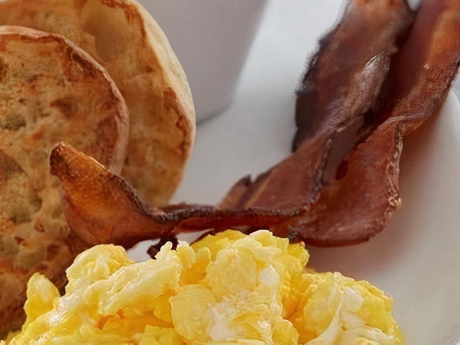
Estimate the distance between the camera and the crispy bacon strip @ column 128, row 212. Use inches.
11.2
